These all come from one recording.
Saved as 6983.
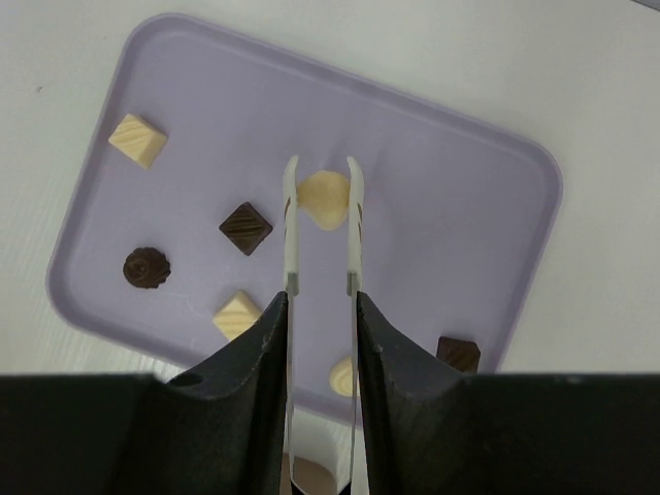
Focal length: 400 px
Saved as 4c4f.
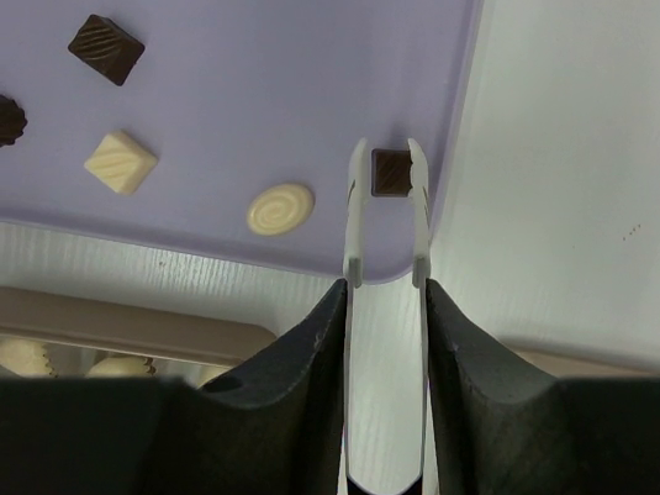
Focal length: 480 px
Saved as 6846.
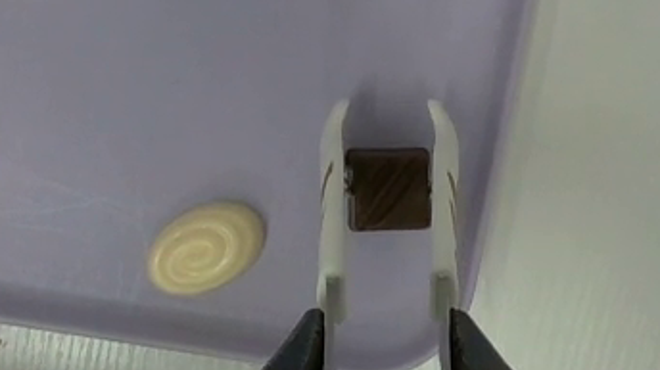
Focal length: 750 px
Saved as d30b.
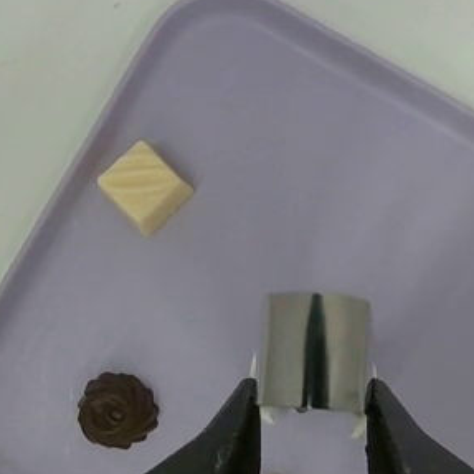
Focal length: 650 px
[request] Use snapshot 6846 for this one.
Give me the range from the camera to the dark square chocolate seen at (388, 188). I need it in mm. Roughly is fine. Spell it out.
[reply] Two hundred thirty-one millimetres.
